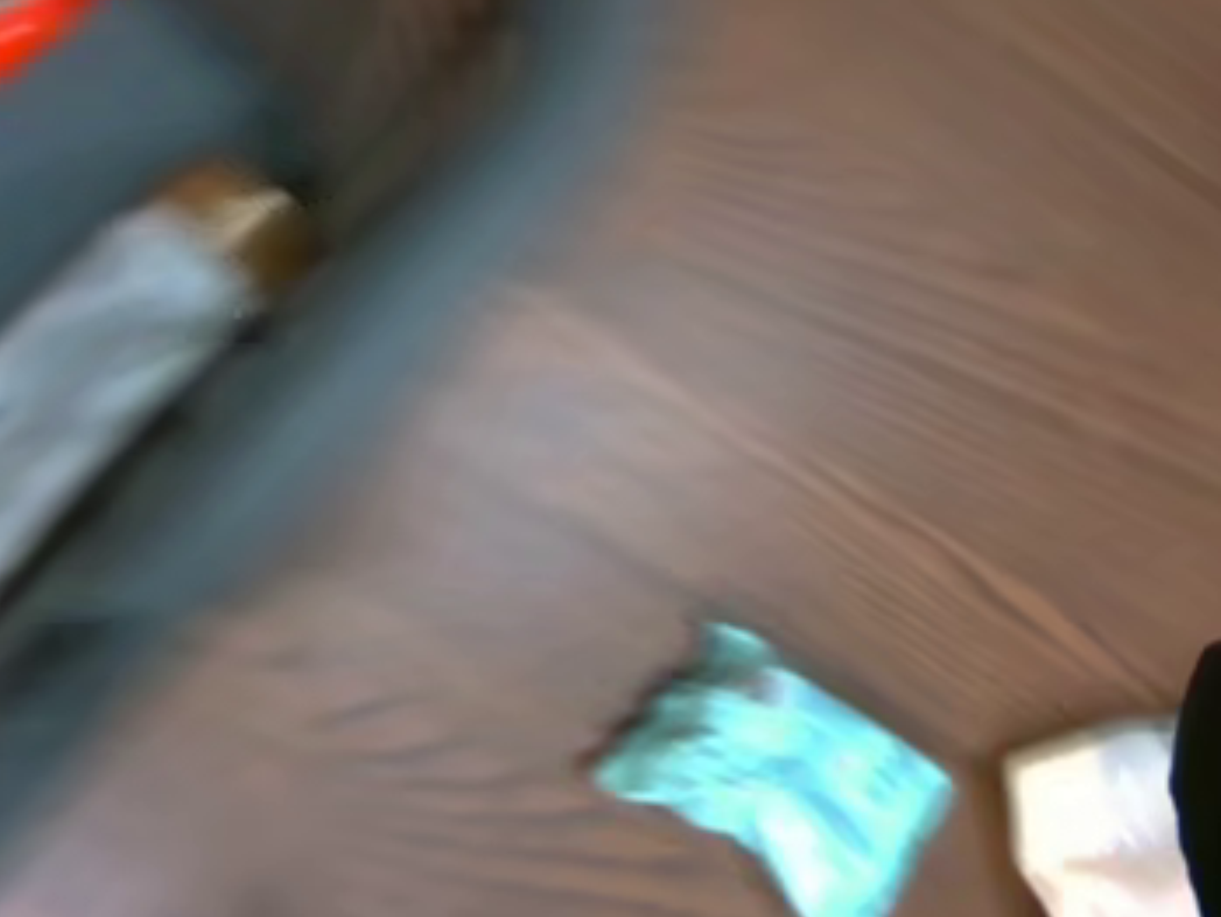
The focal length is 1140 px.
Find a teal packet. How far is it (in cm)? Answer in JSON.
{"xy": [750, 754], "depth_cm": 42.4}
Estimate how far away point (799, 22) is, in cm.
49.2
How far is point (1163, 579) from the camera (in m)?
0.51
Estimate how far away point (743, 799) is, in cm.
42.5
